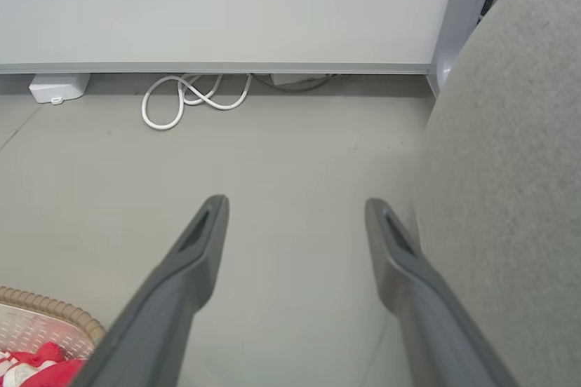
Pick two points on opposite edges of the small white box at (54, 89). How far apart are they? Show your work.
Physical size ≈ 10.0 cm
Edge pixels: (29, 90), (85, 89)
Apparent size = sqrt((85 - 29)^2 + (90 - 89)^2) = 56 px
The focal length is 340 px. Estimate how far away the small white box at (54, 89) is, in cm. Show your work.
Depth = focal length * physical size / apparent size = 340 * 10.0 / 56 = 60.7 cm
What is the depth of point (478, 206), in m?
0.198
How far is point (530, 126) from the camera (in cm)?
16.2
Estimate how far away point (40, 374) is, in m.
0.269
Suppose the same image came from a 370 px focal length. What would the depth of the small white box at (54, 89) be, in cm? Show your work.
Depth = focal length * physical size / apparent size = 370 * 10.0 / 56 = 66.1 cm
